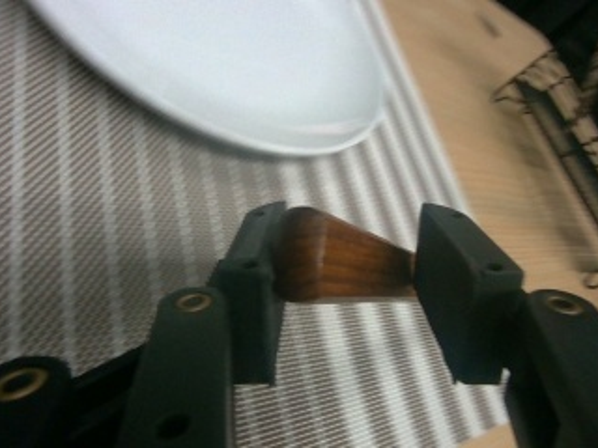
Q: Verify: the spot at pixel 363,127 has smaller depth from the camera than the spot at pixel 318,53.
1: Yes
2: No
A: 1
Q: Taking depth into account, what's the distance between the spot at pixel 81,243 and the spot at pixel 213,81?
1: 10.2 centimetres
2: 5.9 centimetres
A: 1
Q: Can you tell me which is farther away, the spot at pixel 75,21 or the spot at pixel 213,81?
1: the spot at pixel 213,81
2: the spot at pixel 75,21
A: 1
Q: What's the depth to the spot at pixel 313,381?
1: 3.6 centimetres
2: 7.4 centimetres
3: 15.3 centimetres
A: 3
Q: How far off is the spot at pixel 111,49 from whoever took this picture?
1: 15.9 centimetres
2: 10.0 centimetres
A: 1
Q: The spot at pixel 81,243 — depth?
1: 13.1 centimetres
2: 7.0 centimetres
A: 1
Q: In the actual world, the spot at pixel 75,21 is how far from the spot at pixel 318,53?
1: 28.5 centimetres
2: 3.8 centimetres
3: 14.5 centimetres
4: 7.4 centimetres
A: 3
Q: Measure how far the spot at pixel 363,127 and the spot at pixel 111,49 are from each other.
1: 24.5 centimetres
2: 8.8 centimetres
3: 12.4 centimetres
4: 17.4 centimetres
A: 3
